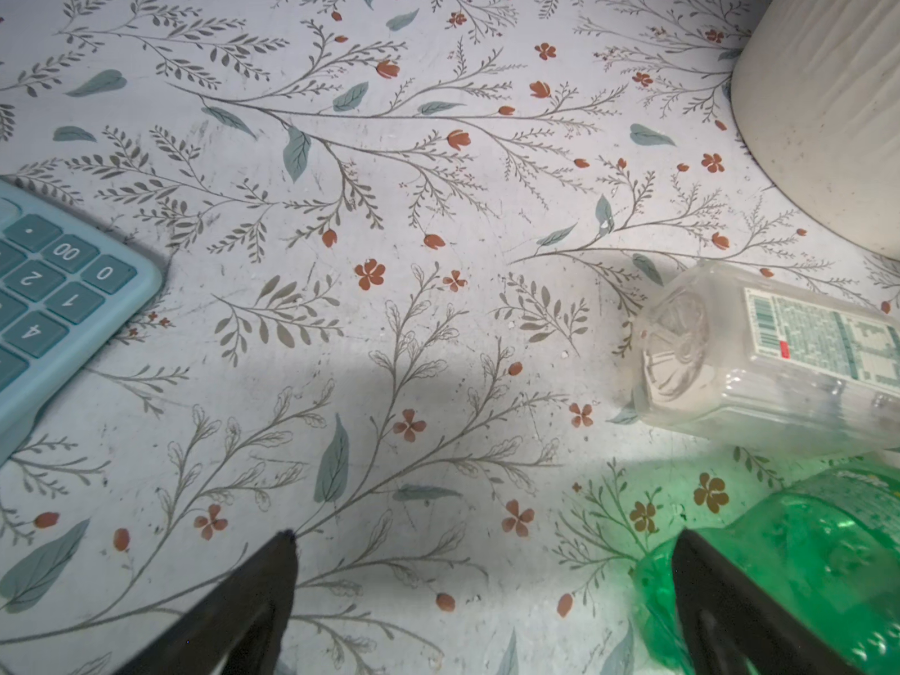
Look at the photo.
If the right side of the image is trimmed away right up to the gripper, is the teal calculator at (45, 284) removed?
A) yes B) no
B)

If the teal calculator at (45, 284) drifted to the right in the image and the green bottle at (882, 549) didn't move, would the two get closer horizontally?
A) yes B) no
A)

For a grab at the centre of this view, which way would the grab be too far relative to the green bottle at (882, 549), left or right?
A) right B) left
B)

